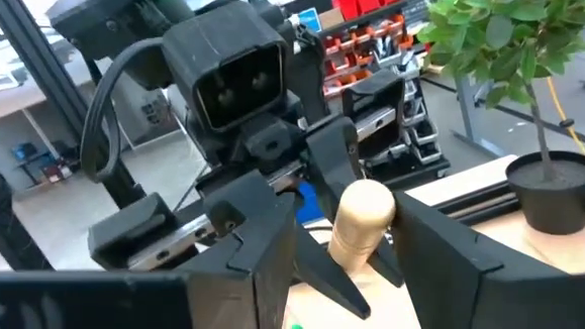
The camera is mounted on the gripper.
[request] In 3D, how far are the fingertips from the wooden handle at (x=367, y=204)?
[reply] approximately 1.3 cm
